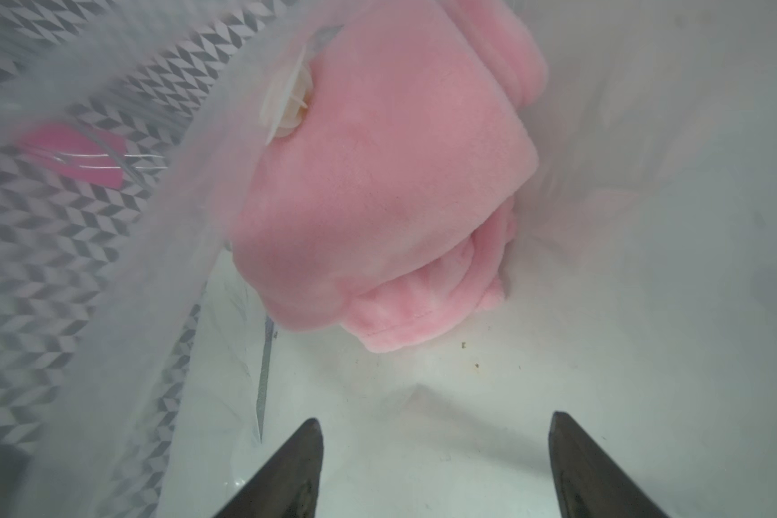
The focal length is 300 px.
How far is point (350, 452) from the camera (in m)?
0.261
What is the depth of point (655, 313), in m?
0.158
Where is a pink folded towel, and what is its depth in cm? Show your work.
Location: (382, 168)
Edge pixels: (293, 131), (518, 189)
Span in pixels = sqrt((518 - 293)^2 + (189 - 131)^2) = 232 px
Real span: about 12.4 cm
Depth = focal length * real span / span in pixels = 300 * 12.4 / 232 = 16.0 cm
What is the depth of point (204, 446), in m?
0.451
